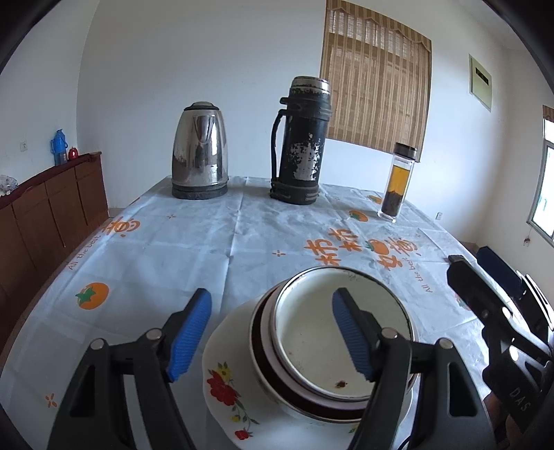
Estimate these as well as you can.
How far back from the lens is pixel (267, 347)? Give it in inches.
about 4.2 inches
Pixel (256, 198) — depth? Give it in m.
about 0.540 meters
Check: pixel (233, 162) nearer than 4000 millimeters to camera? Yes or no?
yes
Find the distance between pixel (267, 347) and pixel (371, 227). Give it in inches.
about 17.6 inches
